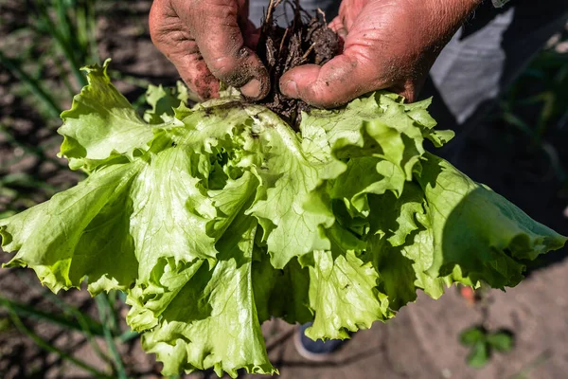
Which is closer to the camera if you compare point (483,320) and point (329,270)? Reply in plain English. The nearer one is point (329,270).
how far away is the blue shoe from the camera in this shot
No need to be exact. Reply in plain English. The depth is 1.4 metres.
How far is the blue shoe at pixel (315,346) located from the green plant in background at pixel (485,344)? No need to be exact. Reply in plain English. approx 0.4 metres
Distance of the green plant in background at pixel (485,344) from the lens? No need to be exact. Reply in plain English. The depth is 1.5 metres.
